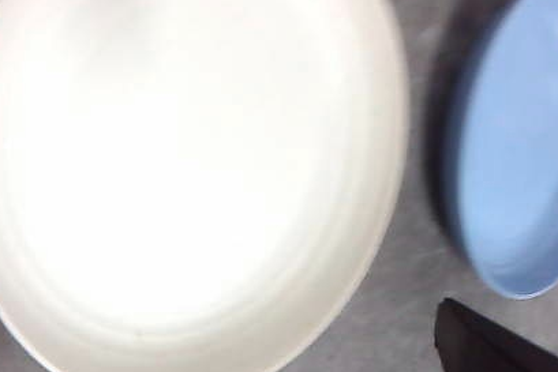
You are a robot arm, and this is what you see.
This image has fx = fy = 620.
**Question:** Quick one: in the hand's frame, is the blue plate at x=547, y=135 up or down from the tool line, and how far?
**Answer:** down by 52 mm

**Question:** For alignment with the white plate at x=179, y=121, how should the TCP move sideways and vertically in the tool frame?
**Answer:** left by 13 mm, up by 1 mm

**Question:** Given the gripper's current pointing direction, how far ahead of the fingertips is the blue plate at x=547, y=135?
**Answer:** 291 mm

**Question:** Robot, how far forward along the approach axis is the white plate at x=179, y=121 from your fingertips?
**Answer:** 138 mm

